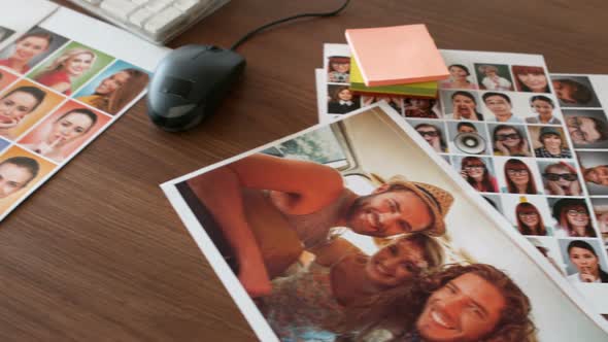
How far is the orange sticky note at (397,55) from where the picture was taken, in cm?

Roughly 87.6 cm.

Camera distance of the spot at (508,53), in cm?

Somewhere near 92.5 cm.

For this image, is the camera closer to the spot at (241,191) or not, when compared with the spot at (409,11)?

Yes.

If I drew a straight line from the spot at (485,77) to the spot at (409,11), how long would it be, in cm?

My estimate is 11.2 cm.

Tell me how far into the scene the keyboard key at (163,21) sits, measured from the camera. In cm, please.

That's 89.2 cm.

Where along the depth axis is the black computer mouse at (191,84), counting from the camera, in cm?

Close to 82.1 cm.

